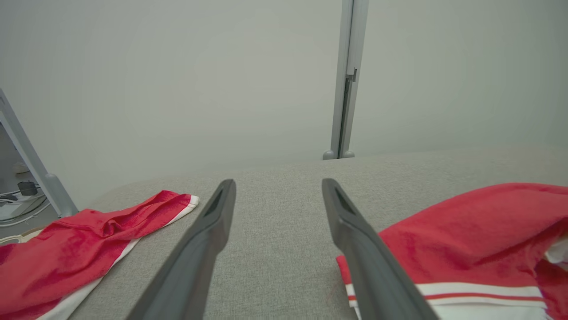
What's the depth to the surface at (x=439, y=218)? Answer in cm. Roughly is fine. 22
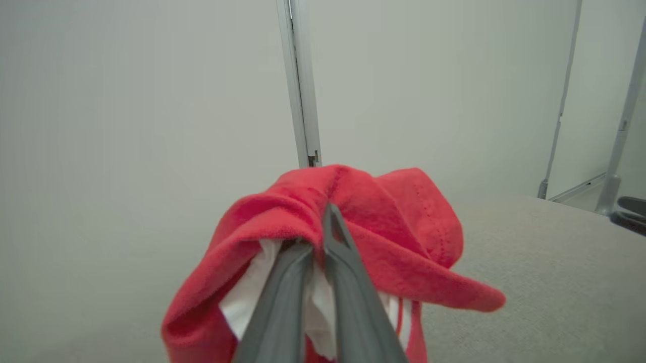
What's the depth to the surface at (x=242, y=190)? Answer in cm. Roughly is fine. 68
